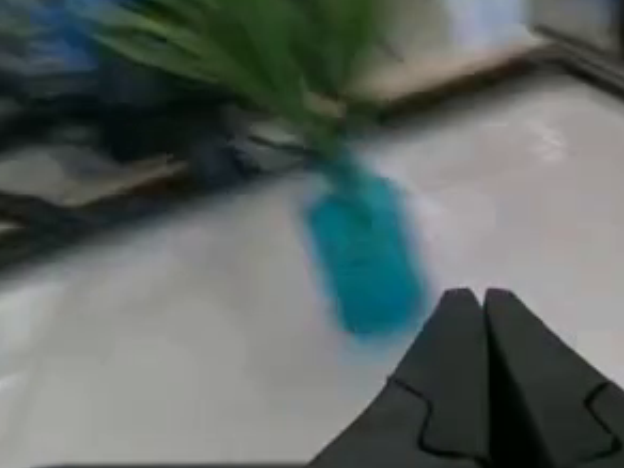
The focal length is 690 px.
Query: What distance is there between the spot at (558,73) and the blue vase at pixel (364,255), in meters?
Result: roughly 0.406 m
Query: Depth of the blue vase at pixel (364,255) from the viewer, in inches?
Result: The depth is 16.1 in.
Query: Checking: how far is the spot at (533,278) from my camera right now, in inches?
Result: Maybe 17.0 in.
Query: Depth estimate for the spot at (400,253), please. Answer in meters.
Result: Depth: 0.413 m.
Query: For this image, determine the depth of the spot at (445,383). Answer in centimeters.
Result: Roughly 7.2 cm from the viewpoint.
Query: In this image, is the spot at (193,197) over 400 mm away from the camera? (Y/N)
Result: Y
